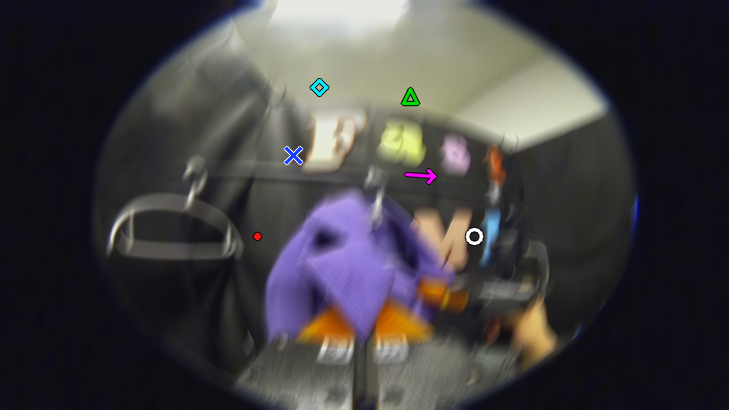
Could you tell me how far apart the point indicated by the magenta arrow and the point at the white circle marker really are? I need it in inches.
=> 14.8
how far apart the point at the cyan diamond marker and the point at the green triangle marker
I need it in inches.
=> 43.3
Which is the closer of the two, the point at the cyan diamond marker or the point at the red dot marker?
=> point at the red dot marker
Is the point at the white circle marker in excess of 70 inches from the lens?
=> no
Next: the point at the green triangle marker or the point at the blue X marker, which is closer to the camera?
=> point at the blue X marker
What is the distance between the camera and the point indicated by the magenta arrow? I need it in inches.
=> 30.9
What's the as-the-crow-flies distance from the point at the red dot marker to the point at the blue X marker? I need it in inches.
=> 16.0
